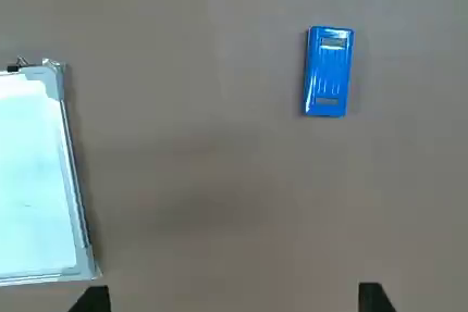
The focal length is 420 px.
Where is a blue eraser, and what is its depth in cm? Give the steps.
Location: (329, 49)
Edge pixels: (324, 115), (331, 28)
Span in pixels = √((331 - 324)² + (115 - 28)²) = 87 px
Actual span ≈ 10.7 cm
Depth = focal length × actual span / span in pixels = 420 × 10.7 / 87 = 51.7 cm
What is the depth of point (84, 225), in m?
0.57
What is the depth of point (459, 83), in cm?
54.8
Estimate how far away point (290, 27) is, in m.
0.54
